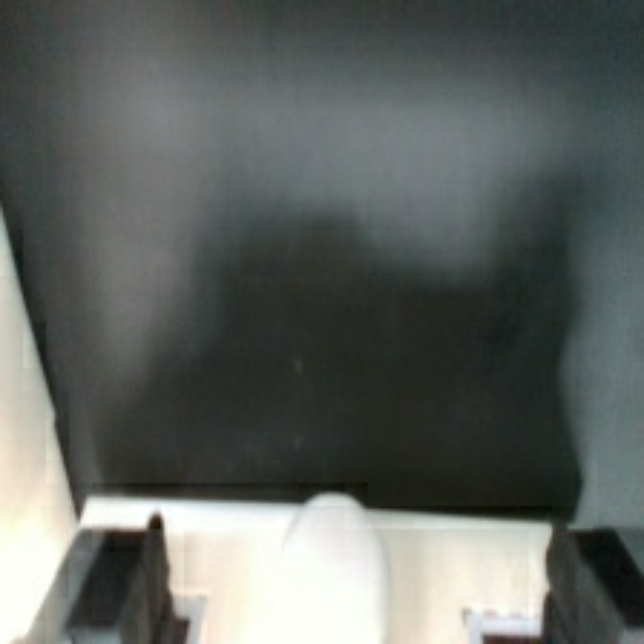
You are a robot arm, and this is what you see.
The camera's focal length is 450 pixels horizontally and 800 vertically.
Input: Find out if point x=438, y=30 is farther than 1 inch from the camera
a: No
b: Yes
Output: b
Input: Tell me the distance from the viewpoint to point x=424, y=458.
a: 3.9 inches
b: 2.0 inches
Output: a
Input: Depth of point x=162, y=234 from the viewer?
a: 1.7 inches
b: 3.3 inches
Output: b
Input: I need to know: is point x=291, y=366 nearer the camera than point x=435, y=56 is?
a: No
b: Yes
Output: a
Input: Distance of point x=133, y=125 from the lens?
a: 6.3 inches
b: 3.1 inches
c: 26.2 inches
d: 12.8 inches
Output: b
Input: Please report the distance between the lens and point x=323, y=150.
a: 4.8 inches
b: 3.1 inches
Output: b
